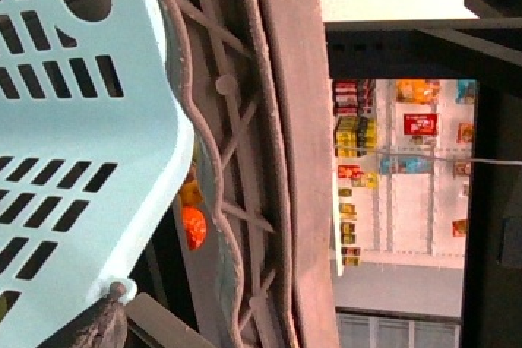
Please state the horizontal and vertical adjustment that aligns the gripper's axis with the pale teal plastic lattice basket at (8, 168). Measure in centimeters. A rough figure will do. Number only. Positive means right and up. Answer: -16, -7
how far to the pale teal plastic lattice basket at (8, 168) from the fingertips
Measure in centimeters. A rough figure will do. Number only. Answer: 26
